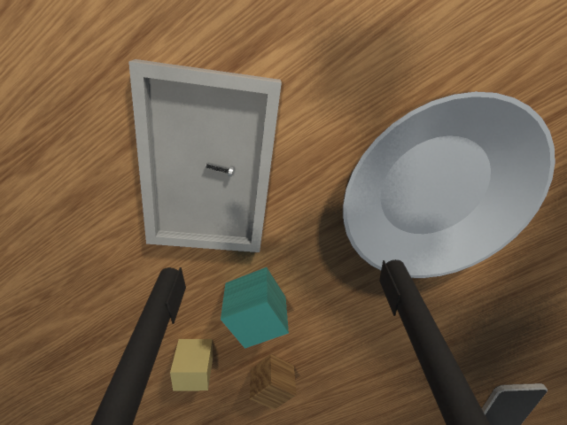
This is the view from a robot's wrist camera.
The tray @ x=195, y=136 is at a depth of 22.4cm.
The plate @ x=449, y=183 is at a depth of 25.4cm.
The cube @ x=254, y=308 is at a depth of 26.0cm.
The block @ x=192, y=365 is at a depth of 31.3cm.
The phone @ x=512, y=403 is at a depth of 42.8cm.
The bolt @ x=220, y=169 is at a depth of 23.3cm.
